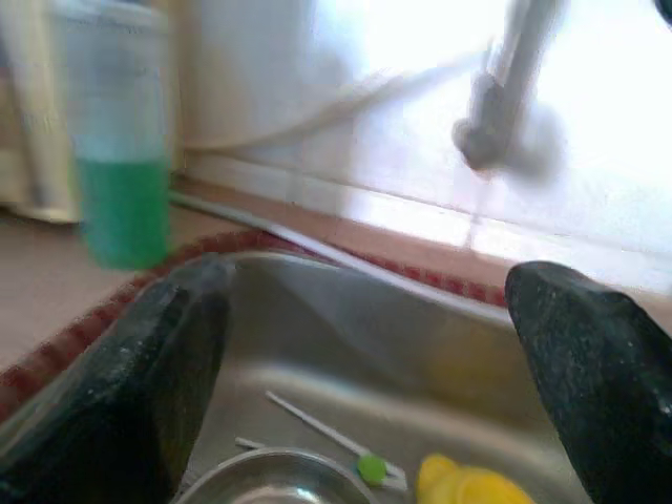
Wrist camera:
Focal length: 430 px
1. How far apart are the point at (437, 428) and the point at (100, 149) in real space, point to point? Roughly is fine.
around 15 inches
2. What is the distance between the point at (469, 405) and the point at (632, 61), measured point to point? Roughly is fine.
around 13 inches
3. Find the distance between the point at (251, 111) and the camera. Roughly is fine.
around 17 inches
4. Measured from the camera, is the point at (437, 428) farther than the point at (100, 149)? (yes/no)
yes
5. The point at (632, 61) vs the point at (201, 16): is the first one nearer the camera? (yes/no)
yes
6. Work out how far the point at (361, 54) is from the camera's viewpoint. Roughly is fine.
around 15 inches
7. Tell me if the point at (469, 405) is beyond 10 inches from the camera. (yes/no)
yes
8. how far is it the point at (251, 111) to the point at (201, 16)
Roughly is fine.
around 4 inches
